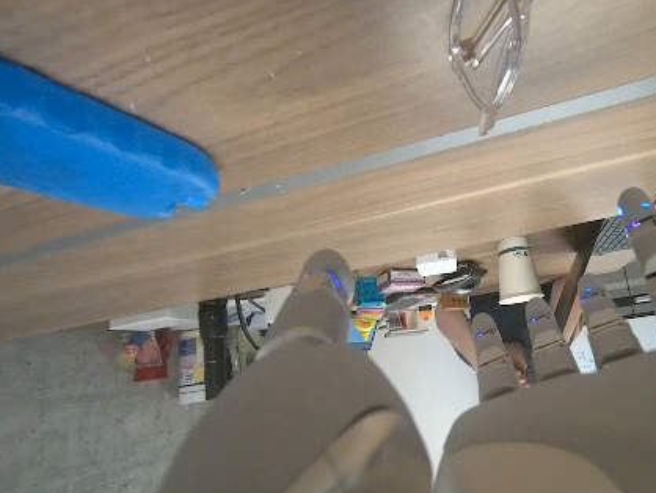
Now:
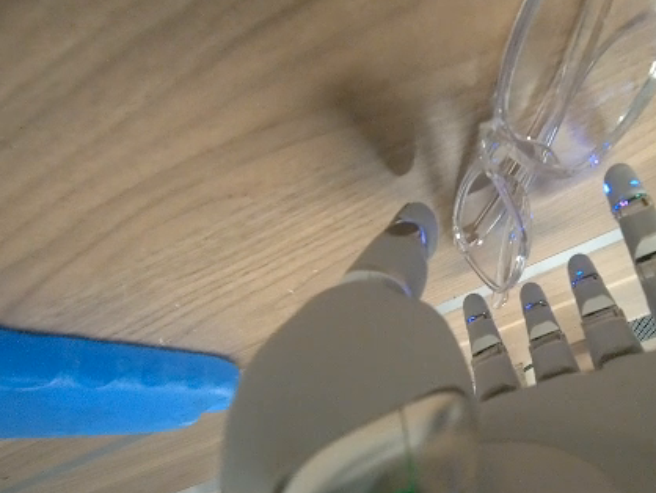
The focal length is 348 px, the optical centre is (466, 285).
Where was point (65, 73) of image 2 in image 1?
out of view
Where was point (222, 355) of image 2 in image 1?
[198, 145]
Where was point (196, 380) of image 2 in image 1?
[172, 160]
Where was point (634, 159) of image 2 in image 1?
out of view
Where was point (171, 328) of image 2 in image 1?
[143, 92]
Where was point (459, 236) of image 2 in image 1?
[455, 50]
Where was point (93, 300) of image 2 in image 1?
[52, 23]
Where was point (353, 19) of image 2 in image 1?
out of view
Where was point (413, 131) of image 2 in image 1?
out of view
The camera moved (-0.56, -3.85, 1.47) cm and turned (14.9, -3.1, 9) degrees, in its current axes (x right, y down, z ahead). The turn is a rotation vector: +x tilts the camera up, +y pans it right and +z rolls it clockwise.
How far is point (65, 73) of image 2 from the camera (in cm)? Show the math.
Match in image 1: out of view, so can't triangulate
Depth by eye ~ 9.1 cm
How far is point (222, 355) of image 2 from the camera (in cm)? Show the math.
Match in image 1: (198, 145)
Lens distortion: small, but non-square pixels can throw off triangulation
Depth by eye ~ 23.8 cm
